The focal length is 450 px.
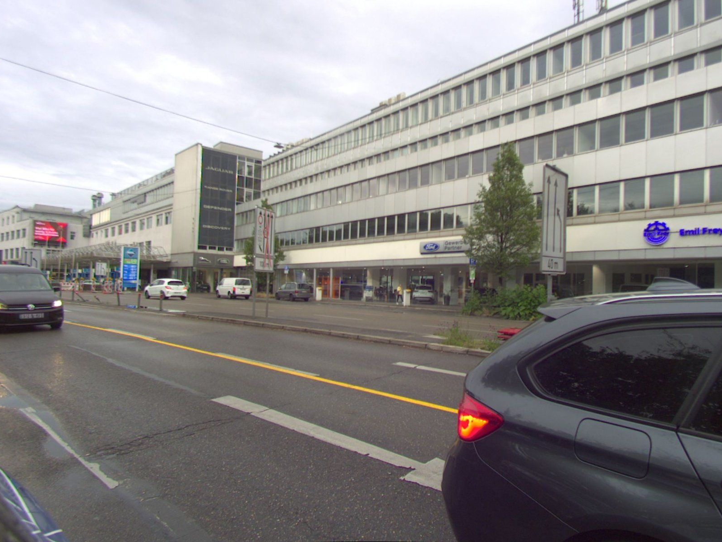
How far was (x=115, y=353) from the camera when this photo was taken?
29.2ft

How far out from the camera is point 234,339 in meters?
11.1

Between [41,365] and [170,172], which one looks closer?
[41,365]

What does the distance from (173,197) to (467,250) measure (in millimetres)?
51356

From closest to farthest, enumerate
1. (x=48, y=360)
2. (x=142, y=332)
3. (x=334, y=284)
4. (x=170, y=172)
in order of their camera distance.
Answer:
1. (x=48, y=360)
2. (x=142, y=332)
3. (x=334, y=284)
4. (x=170, y=172)

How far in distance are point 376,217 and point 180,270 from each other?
117ft

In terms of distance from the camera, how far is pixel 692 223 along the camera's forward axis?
20561 mm

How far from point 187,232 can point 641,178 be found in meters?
53.6

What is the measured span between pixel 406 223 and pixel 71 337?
27.4 m

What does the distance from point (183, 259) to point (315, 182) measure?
69.9 ft

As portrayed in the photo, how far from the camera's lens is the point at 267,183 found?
63.9m

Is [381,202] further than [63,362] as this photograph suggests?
Yes

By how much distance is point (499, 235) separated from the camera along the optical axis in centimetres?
2466

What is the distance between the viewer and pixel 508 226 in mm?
24849

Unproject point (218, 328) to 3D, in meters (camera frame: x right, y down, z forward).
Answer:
(-4.19, 1.64, 13.35)

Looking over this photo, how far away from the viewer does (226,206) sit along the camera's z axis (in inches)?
2435

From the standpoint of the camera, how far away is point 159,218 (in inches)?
2777

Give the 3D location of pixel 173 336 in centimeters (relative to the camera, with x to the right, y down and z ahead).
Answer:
(-488, 167, 1191)

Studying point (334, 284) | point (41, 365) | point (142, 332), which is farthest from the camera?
point (334, 284)

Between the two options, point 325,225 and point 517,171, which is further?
point 325,225

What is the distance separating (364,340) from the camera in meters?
10.7

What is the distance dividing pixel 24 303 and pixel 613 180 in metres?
25.6

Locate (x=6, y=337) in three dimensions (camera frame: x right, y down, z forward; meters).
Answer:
(-8.77, 1.60, 11.38)
